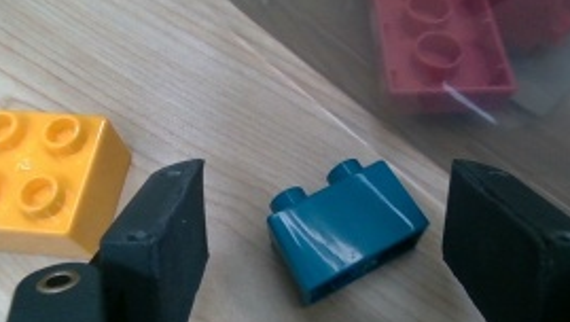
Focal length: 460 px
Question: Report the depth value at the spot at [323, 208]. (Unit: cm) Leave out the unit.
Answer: 10.3

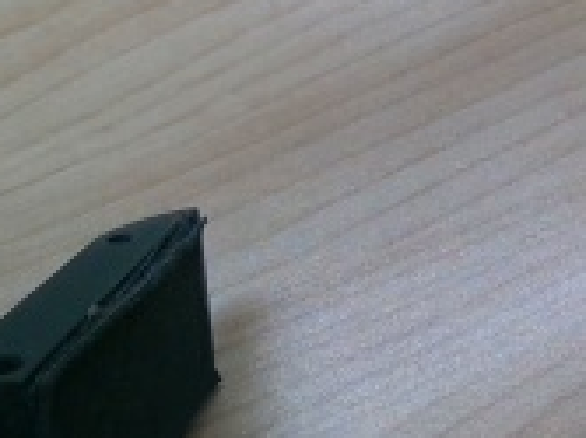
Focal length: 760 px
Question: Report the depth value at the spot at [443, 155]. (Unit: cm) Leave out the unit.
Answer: 11.3

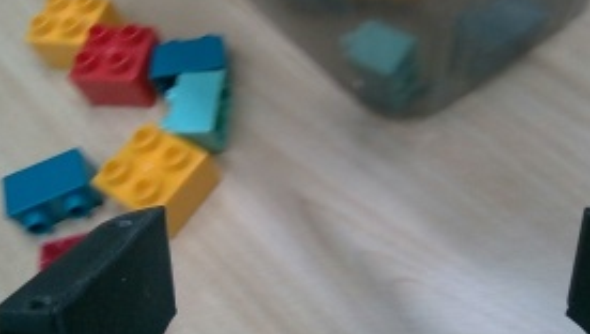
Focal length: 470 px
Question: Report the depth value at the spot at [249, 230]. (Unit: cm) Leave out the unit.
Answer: 17.6

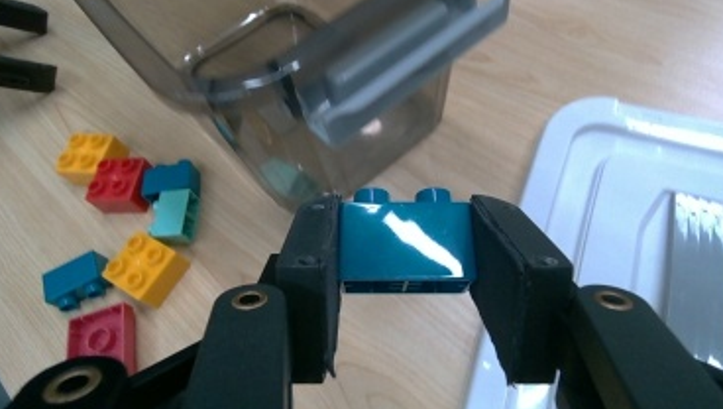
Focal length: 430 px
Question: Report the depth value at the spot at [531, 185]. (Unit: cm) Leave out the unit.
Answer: 24.0

